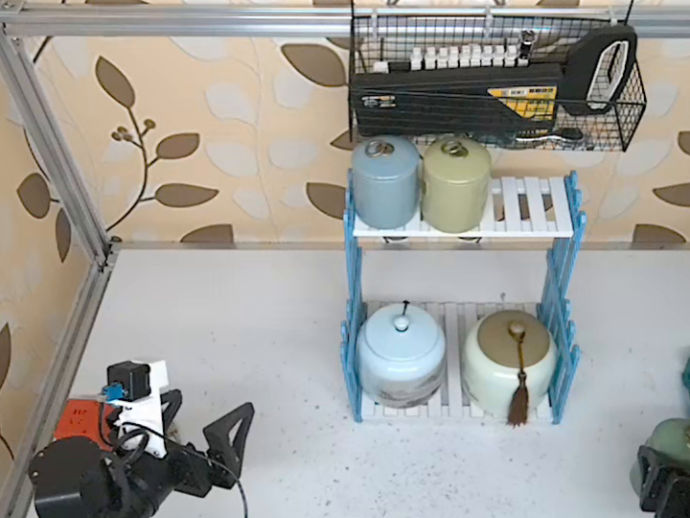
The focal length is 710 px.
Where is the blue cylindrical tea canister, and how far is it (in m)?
(386, 169), 0.812 m
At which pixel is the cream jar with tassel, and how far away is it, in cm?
(508, 353), 93.7 cm
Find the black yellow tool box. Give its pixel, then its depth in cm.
(484, 101), 84.0 cm
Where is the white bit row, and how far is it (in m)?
(471, 56), 0.844 m
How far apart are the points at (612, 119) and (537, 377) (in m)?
0.36
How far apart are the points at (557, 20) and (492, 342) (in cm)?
42.9
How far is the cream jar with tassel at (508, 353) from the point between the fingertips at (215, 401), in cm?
38.9
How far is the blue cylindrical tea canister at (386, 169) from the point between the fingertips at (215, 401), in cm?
32.4
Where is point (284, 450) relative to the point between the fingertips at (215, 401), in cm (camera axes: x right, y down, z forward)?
4.0, 9.6, 22.8
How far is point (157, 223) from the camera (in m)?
1.23
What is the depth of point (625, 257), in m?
1.24
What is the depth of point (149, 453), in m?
0.67
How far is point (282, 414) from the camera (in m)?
1.02
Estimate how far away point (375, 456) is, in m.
0.98
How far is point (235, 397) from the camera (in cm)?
104.8
